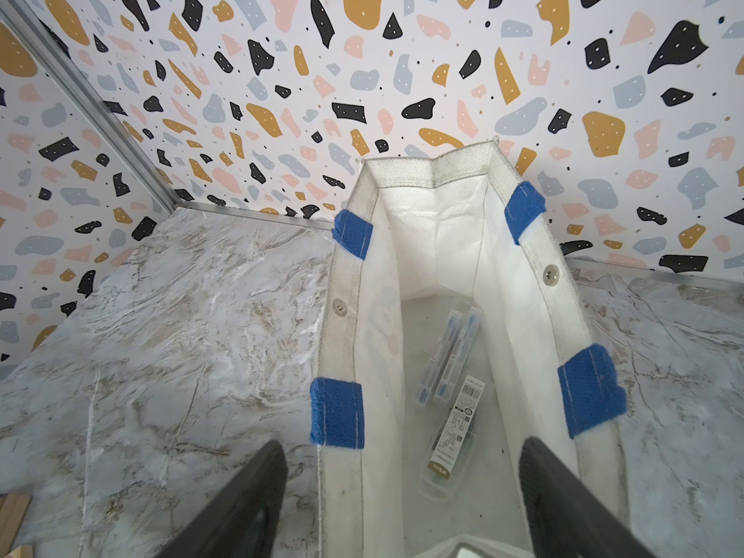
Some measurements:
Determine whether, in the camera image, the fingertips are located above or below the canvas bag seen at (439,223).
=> Below
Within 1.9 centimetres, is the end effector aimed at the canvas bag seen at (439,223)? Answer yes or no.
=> No
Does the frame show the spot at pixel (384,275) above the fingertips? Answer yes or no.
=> Yes
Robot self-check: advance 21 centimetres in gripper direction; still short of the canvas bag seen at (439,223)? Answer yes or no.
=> Yes
